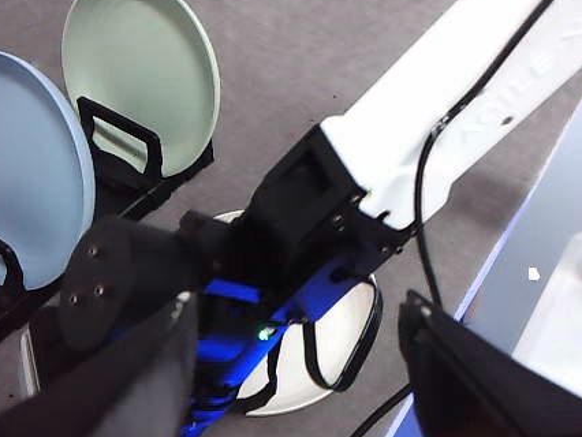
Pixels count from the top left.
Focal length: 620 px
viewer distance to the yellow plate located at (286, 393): 49.5 centimeters.
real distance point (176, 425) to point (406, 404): 41.1 centimeters.
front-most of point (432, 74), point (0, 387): Point (432, 74).
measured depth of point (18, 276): 52.0 centimeters.
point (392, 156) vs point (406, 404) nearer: Point (392, 156).
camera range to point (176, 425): 11.7 centimeters.
